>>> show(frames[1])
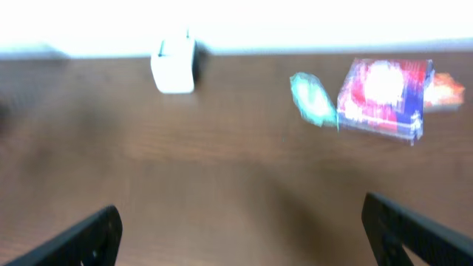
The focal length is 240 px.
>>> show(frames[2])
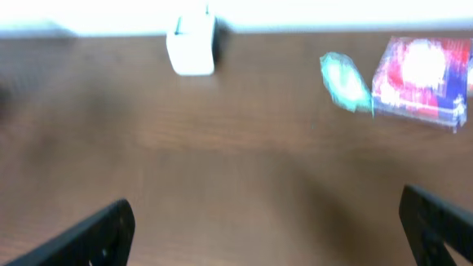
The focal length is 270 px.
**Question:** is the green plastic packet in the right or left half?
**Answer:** right

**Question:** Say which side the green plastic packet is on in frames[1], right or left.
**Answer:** right

